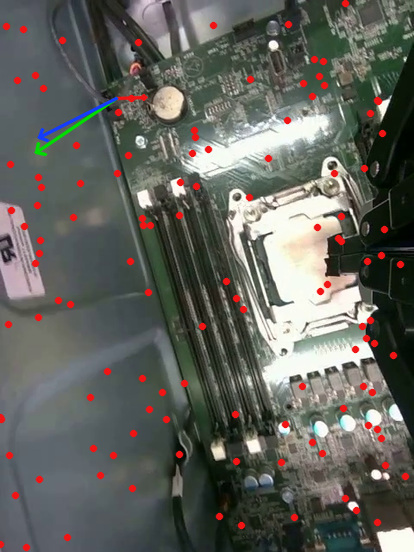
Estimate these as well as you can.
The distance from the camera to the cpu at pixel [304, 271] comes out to 190 mm.
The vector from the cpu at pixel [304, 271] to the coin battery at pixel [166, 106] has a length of 127 mm.
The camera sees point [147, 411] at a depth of 163 mm.
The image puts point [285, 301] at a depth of 194 mm.
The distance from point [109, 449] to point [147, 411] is 38 mm.
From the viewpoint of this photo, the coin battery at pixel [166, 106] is 204 mm away.
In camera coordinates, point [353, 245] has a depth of 132 mm.
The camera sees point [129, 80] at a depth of 213 mm.
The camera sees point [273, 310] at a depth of 196 mm.
